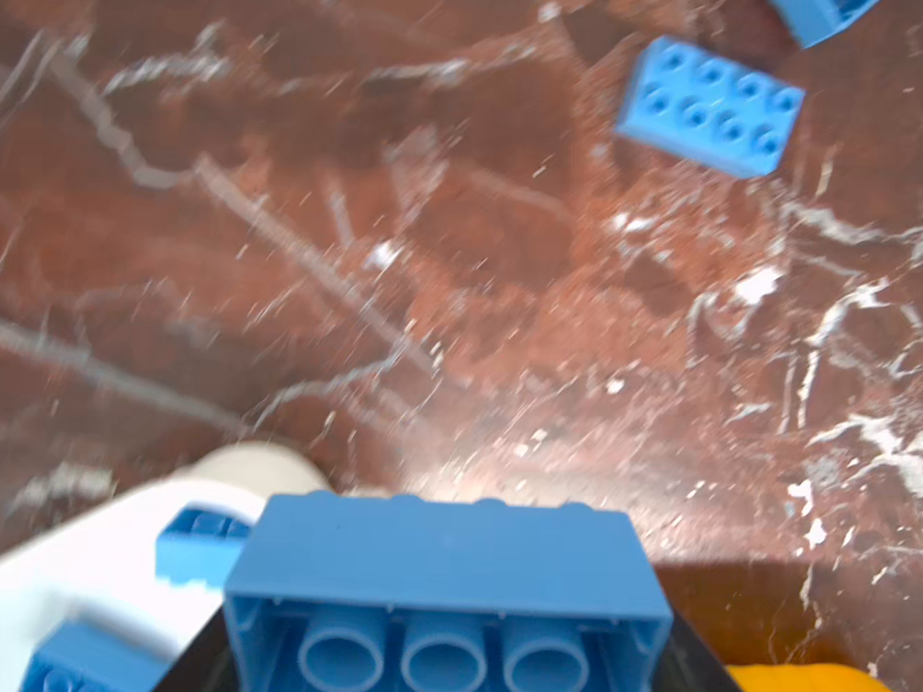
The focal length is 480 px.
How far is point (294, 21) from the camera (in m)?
0.20
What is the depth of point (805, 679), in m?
0.23
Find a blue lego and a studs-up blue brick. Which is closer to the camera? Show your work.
Blue lego: at (705, 106), depth ≈ 19.1 cm
Studs-up blue brick: at (403, 583), depth ≈ 7.0 cm
Depths: 7.0 < 19.1
Closer: studs-up blue brick
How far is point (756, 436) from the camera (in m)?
0.23
